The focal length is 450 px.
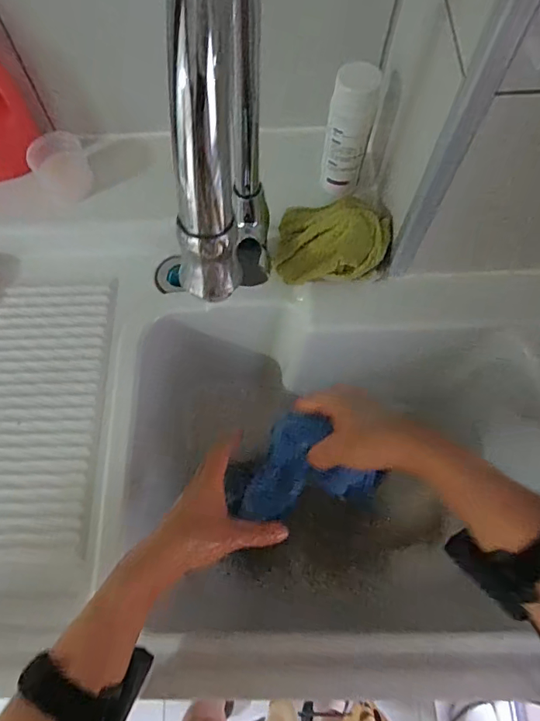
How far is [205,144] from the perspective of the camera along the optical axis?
6.91 inches

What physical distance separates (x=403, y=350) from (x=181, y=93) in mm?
450

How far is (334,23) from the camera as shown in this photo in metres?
0.501

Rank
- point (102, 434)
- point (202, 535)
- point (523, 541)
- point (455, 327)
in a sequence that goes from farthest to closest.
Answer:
point (455, 327) > point (102, 434) > point (202, 535) > point (523, 541)

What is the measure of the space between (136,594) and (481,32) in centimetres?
44.0

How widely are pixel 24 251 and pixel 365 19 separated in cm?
48.9

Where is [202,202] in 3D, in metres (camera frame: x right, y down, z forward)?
(-0.028, -0.064, 0.190)

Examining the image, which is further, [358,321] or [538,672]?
[358,321]

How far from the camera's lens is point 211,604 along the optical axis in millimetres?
550

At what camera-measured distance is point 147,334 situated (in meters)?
0.523

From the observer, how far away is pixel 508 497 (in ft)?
1.031

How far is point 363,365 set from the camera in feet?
1.866

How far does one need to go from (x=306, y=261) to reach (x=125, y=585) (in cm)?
36.4

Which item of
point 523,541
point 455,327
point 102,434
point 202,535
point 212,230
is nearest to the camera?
point 212,230

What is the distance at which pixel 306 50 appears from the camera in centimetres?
51.3

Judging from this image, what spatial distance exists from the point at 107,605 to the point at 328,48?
575 millimetres

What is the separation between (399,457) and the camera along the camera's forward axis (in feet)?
1.188

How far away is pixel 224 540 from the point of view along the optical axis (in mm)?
343

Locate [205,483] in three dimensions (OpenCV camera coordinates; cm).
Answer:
(-5.6, 10.7, 37.7)

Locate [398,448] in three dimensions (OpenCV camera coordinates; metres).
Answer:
(0.103, 0.072, 0.366)

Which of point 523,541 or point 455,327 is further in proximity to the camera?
point 455,327

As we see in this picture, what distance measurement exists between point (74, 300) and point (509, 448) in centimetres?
56.6
